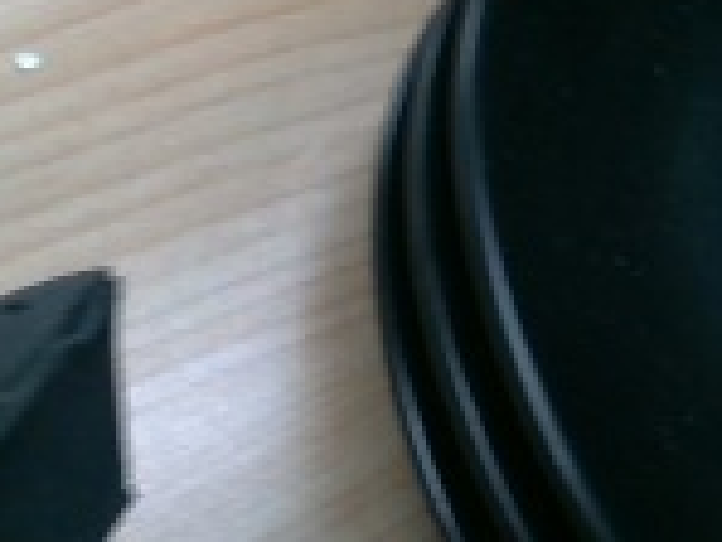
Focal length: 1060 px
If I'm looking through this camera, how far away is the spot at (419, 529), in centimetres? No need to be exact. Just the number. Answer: 15
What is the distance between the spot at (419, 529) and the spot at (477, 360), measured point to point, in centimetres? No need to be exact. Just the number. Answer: 4
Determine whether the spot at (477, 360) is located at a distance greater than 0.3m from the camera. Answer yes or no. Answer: no
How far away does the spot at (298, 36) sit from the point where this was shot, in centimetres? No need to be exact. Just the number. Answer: 20
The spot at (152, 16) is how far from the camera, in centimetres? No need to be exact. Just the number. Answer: 19
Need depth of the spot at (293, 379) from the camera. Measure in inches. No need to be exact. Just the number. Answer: 6
